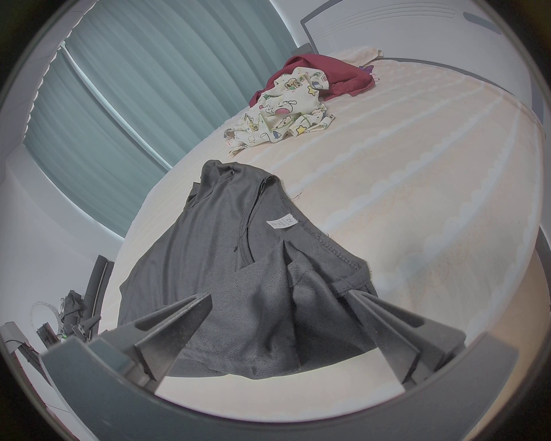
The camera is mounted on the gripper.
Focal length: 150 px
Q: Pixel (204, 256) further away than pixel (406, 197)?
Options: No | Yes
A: Yes
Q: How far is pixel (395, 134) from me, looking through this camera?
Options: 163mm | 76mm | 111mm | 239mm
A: 163mm
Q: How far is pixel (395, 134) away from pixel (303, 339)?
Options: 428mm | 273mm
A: 273mm
